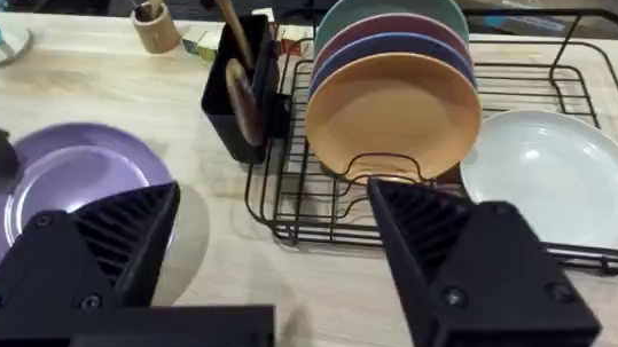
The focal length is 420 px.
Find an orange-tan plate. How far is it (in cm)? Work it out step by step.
Position in the image: (393, 104)
Edge pixels: (305, 118), (480, 115)
Apparent size = sqrt((480 - 305)^2 + (118 - 115)^2) = 175 px
True size: about 17.5 cm
Distance from the camera = focal length * true size / apparent size = 420 * 17.5 / 175 = 42.0 cm
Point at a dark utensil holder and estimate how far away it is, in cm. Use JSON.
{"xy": [253, 26], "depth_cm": 51.7}
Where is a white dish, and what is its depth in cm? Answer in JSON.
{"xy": [544, 164], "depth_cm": 47.3}
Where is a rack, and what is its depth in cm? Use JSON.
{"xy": [312, 206], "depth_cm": 49.7}
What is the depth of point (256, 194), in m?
0.52
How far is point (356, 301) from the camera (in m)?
0.44
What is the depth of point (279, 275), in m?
0.46
